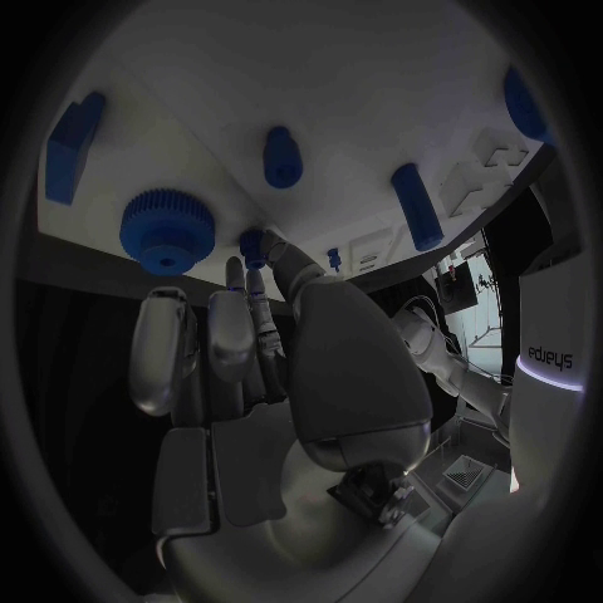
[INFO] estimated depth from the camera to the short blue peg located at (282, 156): 5 centimetres
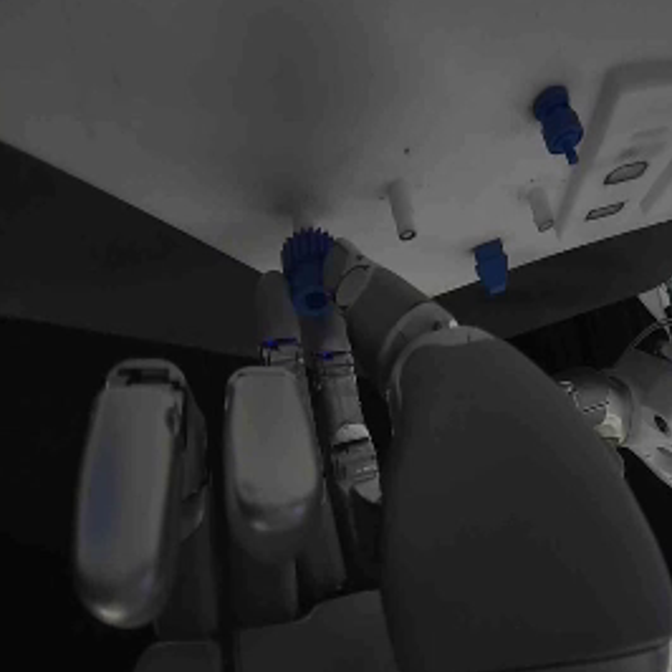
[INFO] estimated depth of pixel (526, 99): 9 centimetres
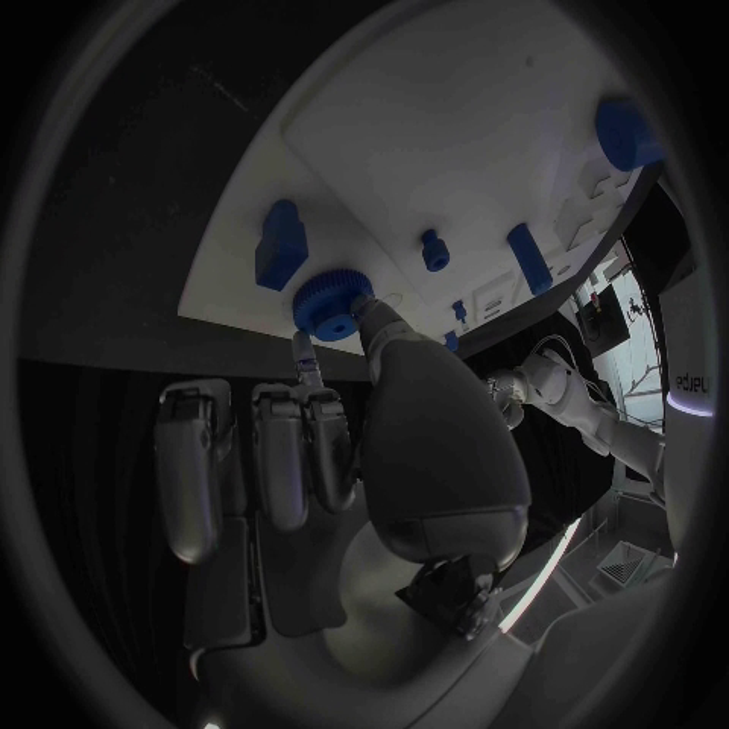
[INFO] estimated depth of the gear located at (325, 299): 12 centimetres
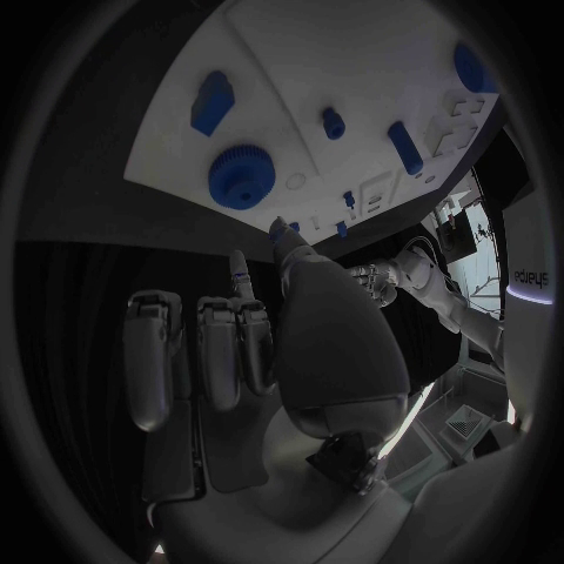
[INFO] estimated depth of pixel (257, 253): 34 centimetres
